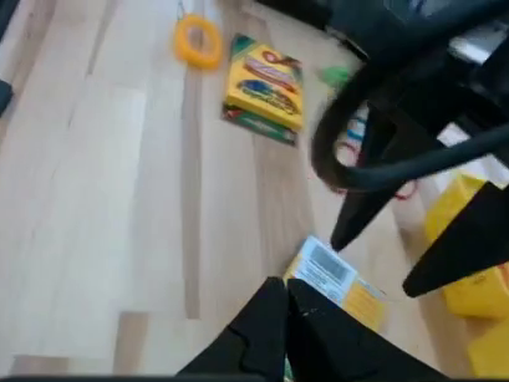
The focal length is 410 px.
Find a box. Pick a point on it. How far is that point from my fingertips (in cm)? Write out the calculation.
Where the fingertips would meet: at (286, 294), depth ≈ 10.9 cm
Box: at (263, 105), depth ≈ 33.7 cm
Forward = object depth - fingertip depth = 33.7 - 10.9 = 22.8 cm
Right of the fingertips ≈ 0.3 cm
Down from the fingertips ≈ -11.9 cm
Total distance = √(forward² + right² + down²) = √(22.8² + 0.3² + (-11.9)²) = 25.7 cm
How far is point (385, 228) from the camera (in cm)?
33.7
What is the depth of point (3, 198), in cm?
21.4
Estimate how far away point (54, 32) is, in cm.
29.3
